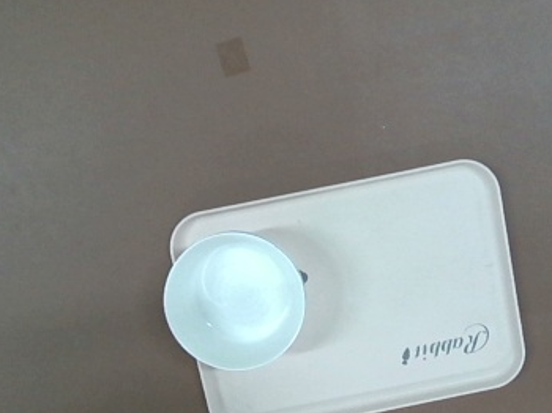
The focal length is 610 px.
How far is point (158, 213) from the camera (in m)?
0.56
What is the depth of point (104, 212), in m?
0.56
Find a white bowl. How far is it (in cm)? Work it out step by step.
Position in the image: (232, 287)
Opposite edges: (184, 251), (285, 352)
Size in pixels = √((285 − 184)² + (352 − 251)²) = 143 px
True size ≈ 12.2 cm
Depth = focal length × true size ÷ size in pixels = 610 × 12.2 ÷ 143 = 52.0 cm
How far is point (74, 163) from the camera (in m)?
0.55
